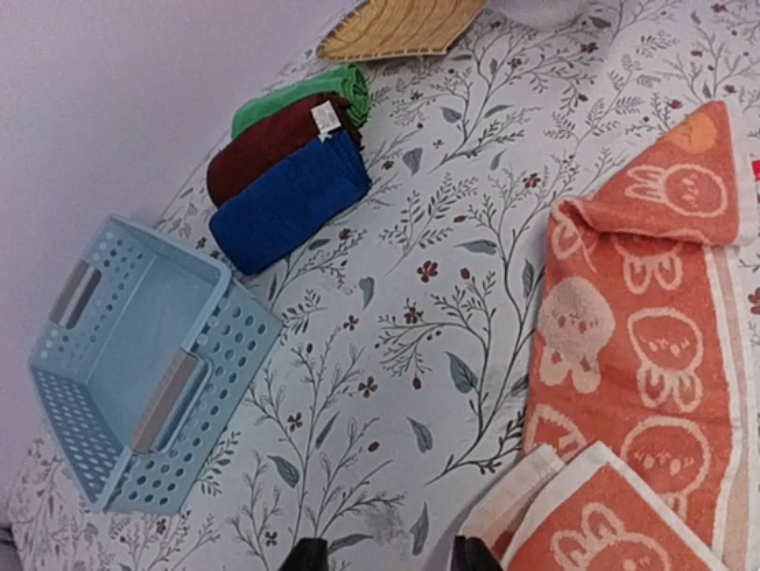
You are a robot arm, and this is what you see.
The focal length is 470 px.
<question>The dark blue towel at pixel (313, 185) is the destination. Which way should the light blue plastic basket at pixel (149, 354) be pushed: left or right?</question>
<answer>right</answer>
<question>Which side of the orange towel at pixel (640, 369) is the light blue plastic basket at pixel (149, 354) on in the image, left or right?</question>
<answer>left</answer>
<question>Which is it for the orange towel at pixel (640, 369) to reach the light blue plastic basket at pixel (149, 354): farther from the camera, or closer to it?</question>
<answer>farther</answer>
<question>Would getting the orange towel at pixel (640, 369) to the dark blue towel at pixel (313, 185) involve moving it closer to the camera or farther from the camera?</question>
<answer>farther</answer>
<question>Down or up — which way should the gripper shift in the frame to approach the dark blue towel at pixel (313, 185)?</question>
<answer>up</answer>
<question>From what you can see on screen, is the light blue plastic basket at pixel (149, 354) up or down from the dark blue towel at pixel (313, 185)?</question>
<answer>down</answer>
<question>With the dark blue towel at pixel (313, 185) as the fixed target, is the orange towel at pixel (640, 369) moved down or up in the image?</question>
<answer>up</answer>
